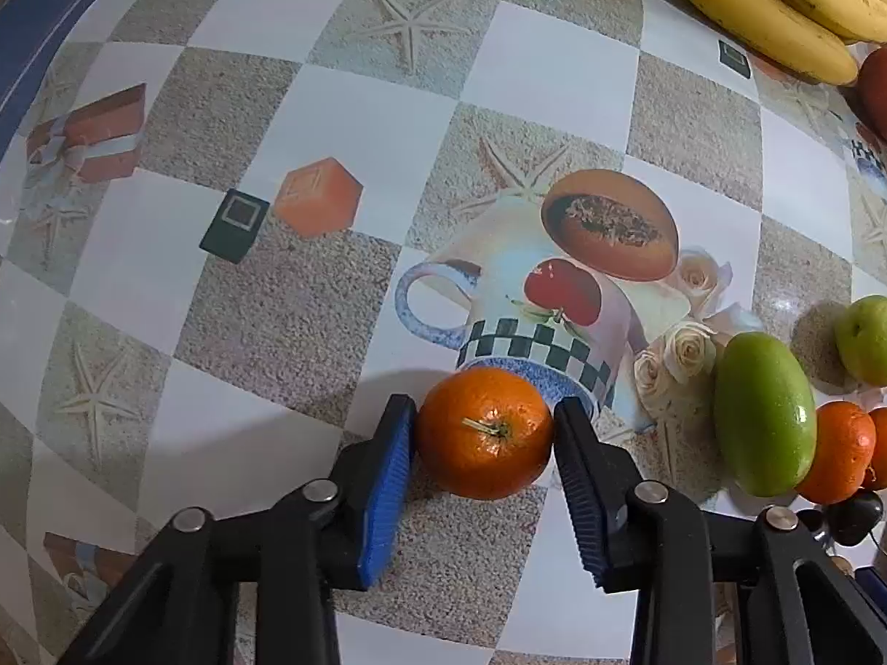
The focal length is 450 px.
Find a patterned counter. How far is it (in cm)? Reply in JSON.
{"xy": [297, 300], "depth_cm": 13.6}
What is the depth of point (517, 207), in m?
0.15
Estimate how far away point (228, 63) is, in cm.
15.1
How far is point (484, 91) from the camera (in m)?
0.16
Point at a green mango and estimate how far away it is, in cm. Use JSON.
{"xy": [763, 412], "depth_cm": 11.4}
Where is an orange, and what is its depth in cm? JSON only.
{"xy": [485, 431], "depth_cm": 10.5}
